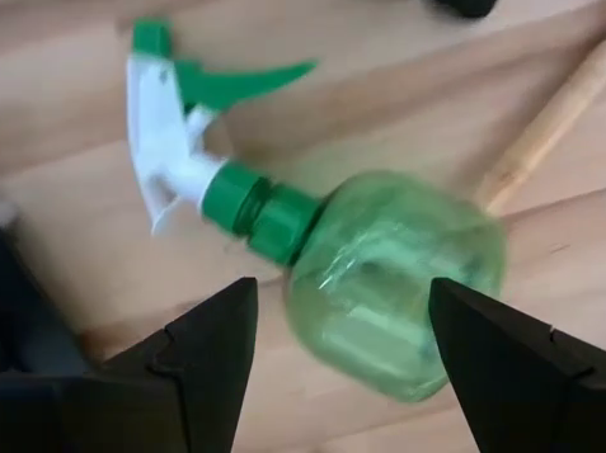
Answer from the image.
Query: How far in front of the end effector tip, along its axis, is the green cap at <259, 210>? Give it in mm.
Result: approx. 65 mm
Query: Within 17 mm, is the end effector aimed at the green cap at <259, 210>? Yes or no?
Result: no
Query: how far forward must the claw go to be level with the translucent green plastic spray bottle at <363, 242>
Give it in mm.
Result: approx. 44 mm
Query: lateral offset of the translucent green plastic spray bottle at <363, 242> from the gripper fingers? Give it in mm.
Result: 10 mm to the right
